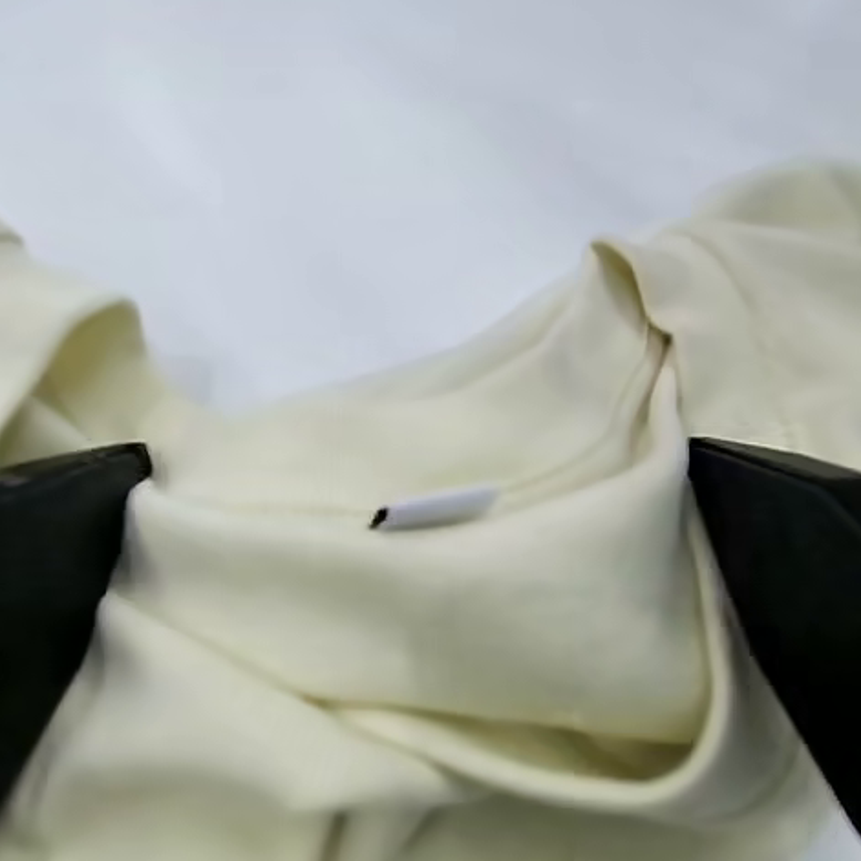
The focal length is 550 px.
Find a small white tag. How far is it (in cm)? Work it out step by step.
Location: (454, 505)
Endpoints: (372, 520), (497, 499)
Size in the image = sqrt((497 - 372)**2 + (520 - 499)**2) = 127 px
Real size ~ 1.9 cm
Depth = focal length * real size / size in the image = 550 * 1.9 / 127 = 8.2 cm
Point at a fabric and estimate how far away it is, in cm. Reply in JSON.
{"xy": [523, 682], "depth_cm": 6.9}
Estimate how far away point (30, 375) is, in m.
0.085
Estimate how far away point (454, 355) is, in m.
0.109
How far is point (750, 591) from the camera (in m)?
0.072
